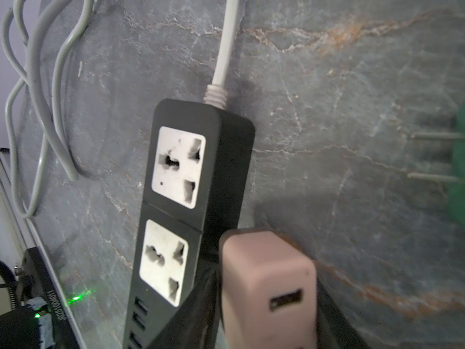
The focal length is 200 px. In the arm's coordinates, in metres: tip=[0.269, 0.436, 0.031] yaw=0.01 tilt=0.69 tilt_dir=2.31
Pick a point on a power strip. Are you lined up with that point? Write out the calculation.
Power strip: pixel (201, 138)
Spot straight below the gripper: (254, 280)
Offset right in the image ~ -0.021 m
Offset up in the image ~ 0.064 m
Image right, in the arm's axes = (cos(yaw), sin(yaw)) = (cos(0.01), sin(0.01)) = (1.000, 0.010)
Image up, in the arm's axes = (-sin(yaw), cos(yaw)) = (-0.010, 1.000)
Move = offset right * image right + offset up * image up = -0.021 * (1.000, 0.010) + 0.064 * (-0.010, 1.000) = (-0.022, 0.064) m
Target = tip + move = (0.269, 0.436) + (-0.022, 0.064) = (0.247, 0.500) m
Distance to move = sqrt((-0.022)**2 + 0.064**2) = 0.068 m
Lined up (within 0.02 m)? 0.068 >= 0.02, so no
